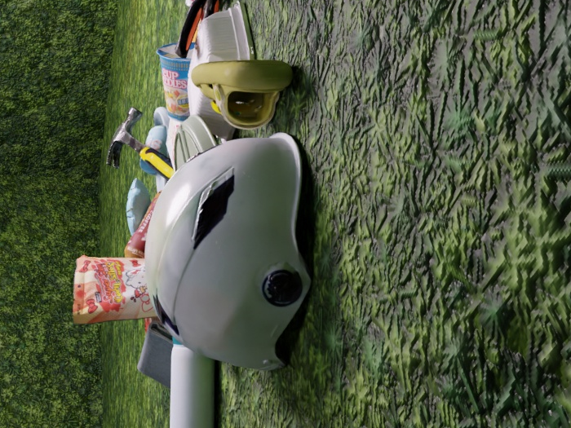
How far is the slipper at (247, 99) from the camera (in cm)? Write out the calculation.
Opposite edges: (190, 78), (293, 78)
Actual size across the line of sight ≈ 11.8 cm
Size in pixels = 293 - 190 = 103 px
Focal length ≈ 750 px
Depth = focal length · actual size / size in pixels = 750 · 11.8 / 103 = 85.9 cm
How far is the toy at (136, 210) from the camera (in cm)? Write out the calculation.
Opposite edges: (140, 180), (130, 236)
Actual size across the line of sight ≈ 11.1 cm
Size in pixels = √((140 - 130)² + (236 - 180)²) = 57 px
Depth = focal length · actual size / size in pixels = 750 · 11.1 / 57 = 146.1 cm
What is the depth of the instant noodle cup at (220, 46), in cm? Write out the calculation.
Opposite edges: (239, 2), (207, 125)
Actual size across the line of sight ≈ 17.8 cm
Size in pixels = √((239 - 207)² + (125 - 2)²) = 127 px
Depth = focal length · actual size / size in pixels = 750 · 17.8 / 127 = 105.1 cm
